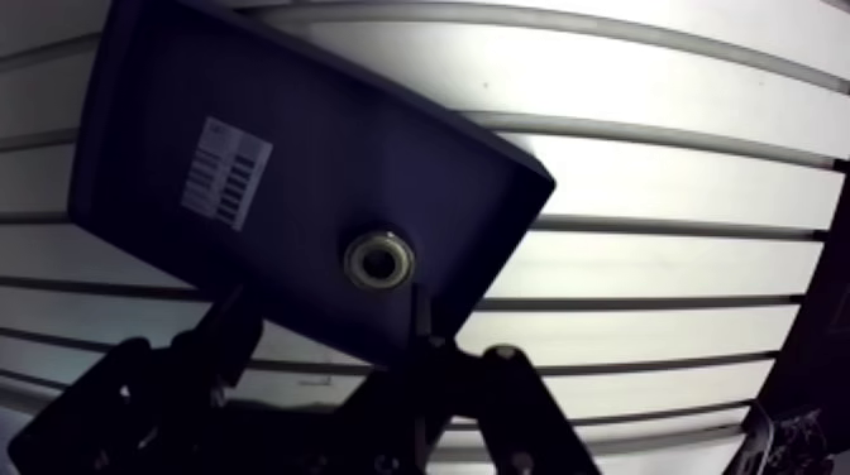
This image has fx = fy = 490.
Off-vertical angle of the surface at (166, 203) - 88°
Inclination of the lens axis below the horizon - 64°
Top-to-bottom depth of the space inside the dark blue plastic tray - 25 mm
